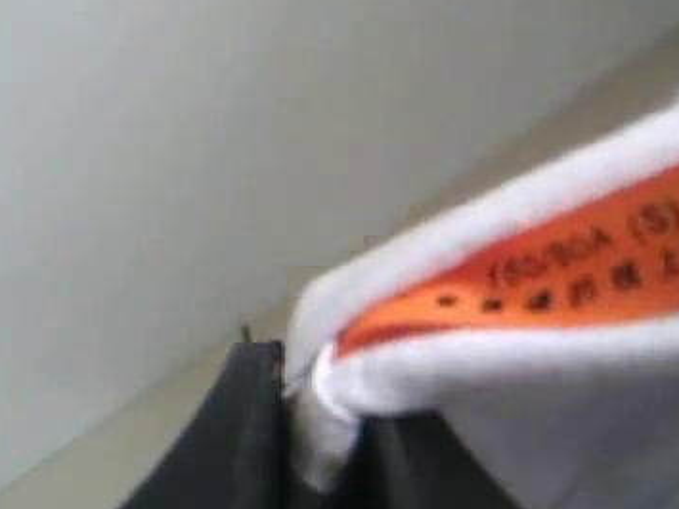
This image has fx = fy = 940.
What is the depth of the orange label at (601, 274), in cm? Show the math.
Actual span ≈ 1.3 cm
Endpoints: (572, 210), (624, 323)
Apparent span = sqrt((624 - 572)^2 + (323 - 210)^2) = 124 px
Depth = focal length * actual span / apparent span = 940 * 1.3 / 124 = 9.9 cm
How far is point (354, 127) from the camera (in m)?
0.64
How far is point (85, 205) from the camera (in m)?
0.65
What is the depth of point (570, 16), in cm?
59.8
